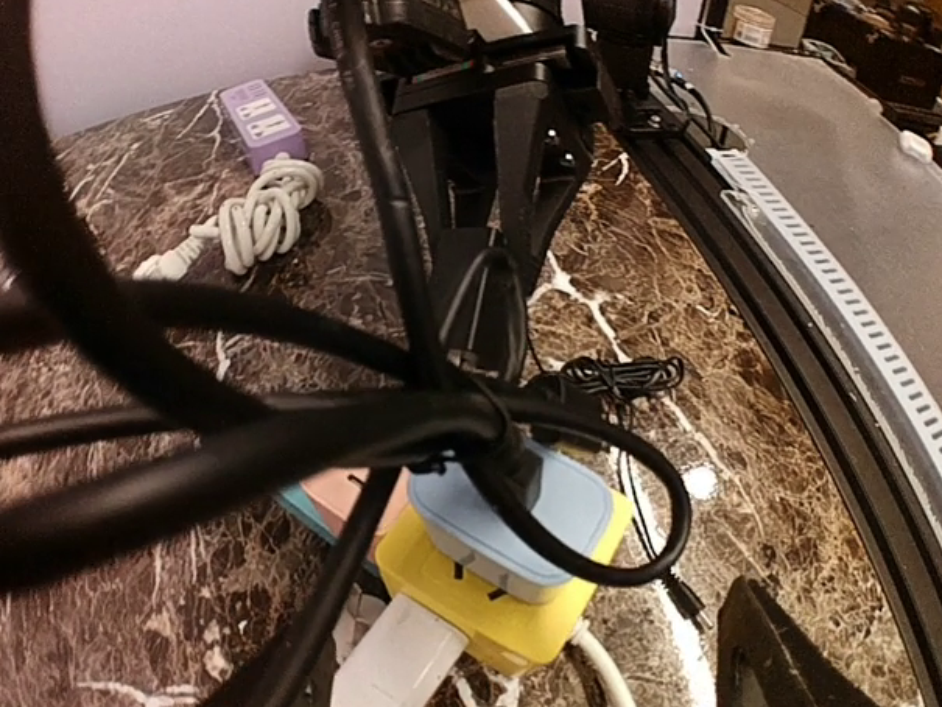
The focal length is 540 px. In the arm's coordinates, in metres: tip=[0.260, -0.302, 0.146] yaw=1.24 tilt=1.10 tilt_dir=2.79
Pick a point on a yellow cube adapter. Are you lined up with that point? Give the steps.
Yellow cube adapter: at (517, 636)
Where the gripper would land if lowered straight down: (487, 682)
Error right in the image ≈ 0.007 m
Error up in the image ≈ 0.007 m
Image right, in the arm's axes = (cos(yaw), sin(yaw)) = (cos(1.24), sin(1.24)) = (0.325, 0.946)
Image up, in the arm's axes = (-sin(yaw), cos(yaw)) = (-0.946, 0.325)
Move = error right × image right + error up × image up = 0.007 × (0.325, 0.946) + 0.007 × (-0.946, 0.325) = (-0.004, 0.009) m
Goal = tip + move = (0.260, -0.302) + (-0.004, 0.009) = (0.256, -0.293) m
Distance to move = √((-0.004)² + 0.009²) = 0.010 m
Lined up (within 0.02 m)? 0.010 < 0.02, so yes
